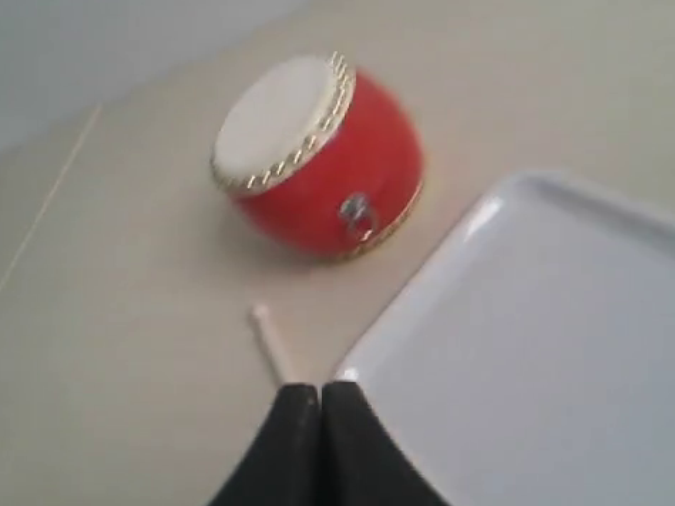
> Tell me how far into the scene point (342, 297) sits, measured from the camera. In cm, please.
about 48.5 cm
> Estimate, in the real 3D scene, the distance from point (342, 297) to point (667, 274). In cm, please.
about 20.9 cm
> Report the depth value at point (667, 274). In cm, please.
about 34.6 cm
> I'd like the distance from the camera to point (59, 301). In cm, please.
about 76.6 cm
